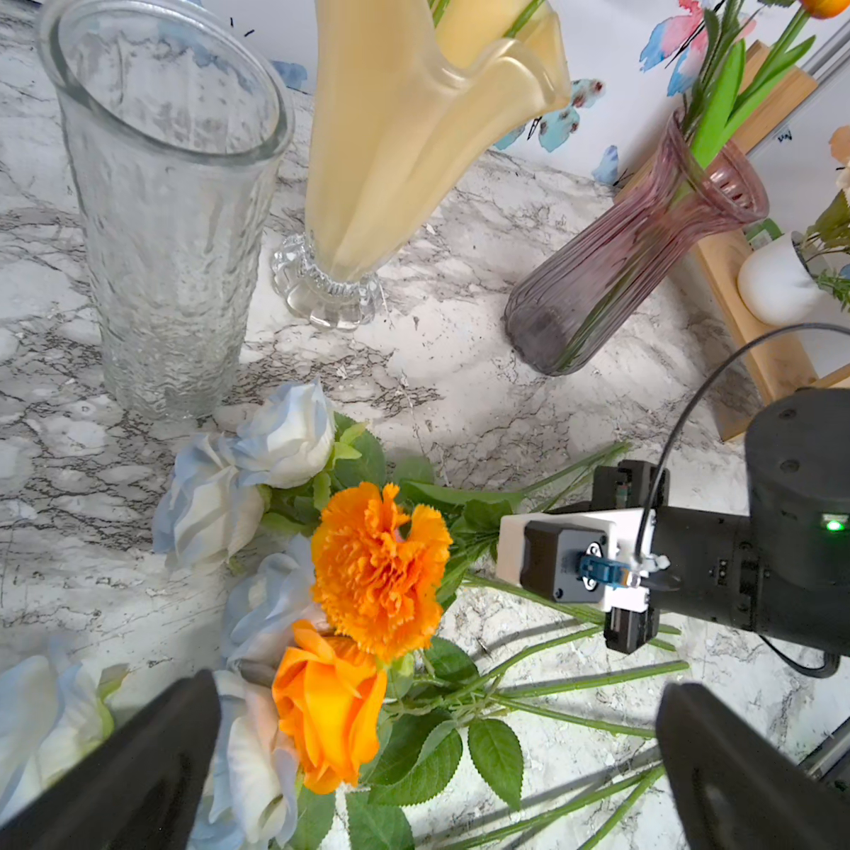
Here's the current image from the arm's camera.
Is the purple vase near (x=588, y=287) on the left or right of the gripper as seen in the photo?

Right

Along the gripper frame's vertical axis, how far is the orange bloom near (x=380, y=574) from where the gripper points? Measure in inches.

1.6 in down

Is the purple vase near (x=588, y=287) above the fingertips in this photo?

Yes

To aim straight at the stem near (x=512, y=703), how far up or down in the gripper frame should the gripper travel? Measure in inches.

8.6 in down

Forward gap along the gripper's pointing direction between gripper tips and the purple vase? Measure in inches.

Around 13.3 in

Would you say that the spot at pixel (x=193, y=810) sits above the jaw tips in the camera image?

No

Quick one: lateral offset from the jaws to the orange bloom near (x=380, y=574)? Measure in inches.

0.8 in left

